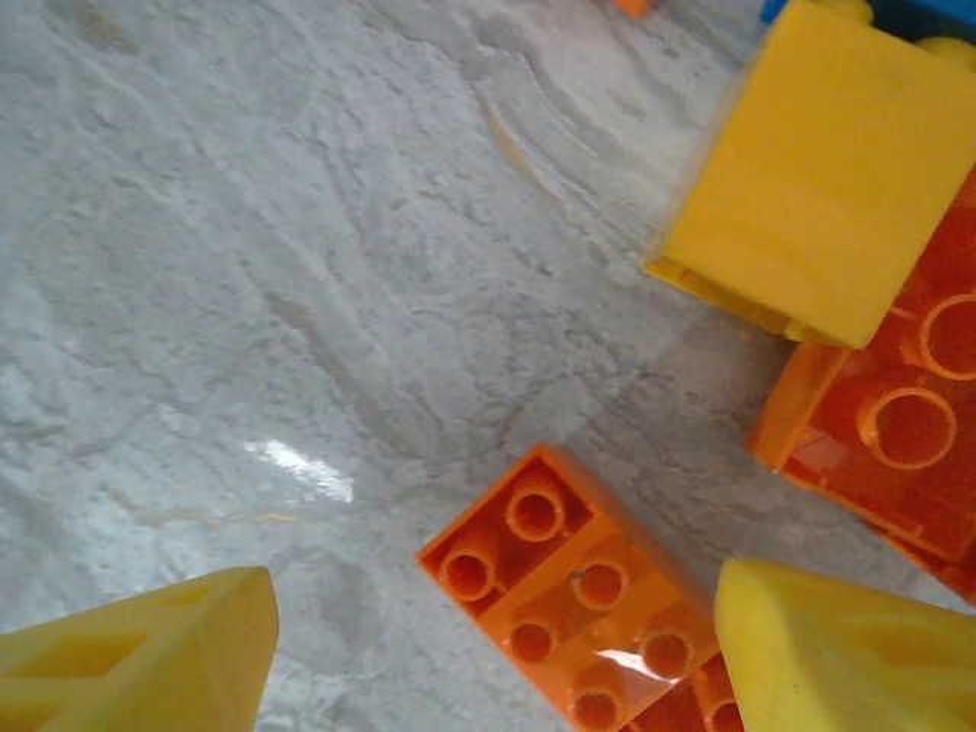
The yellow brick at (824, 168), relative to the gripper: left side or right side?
right

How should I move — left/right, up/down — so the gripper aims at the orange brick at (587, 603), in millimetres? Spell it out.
right fifteen millimetres, down six millimetres

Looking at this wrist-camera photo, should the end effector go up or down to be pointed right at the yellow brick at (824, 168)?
up

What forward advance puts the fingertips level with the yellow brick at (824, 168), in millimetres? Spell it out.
fifteen millimetres

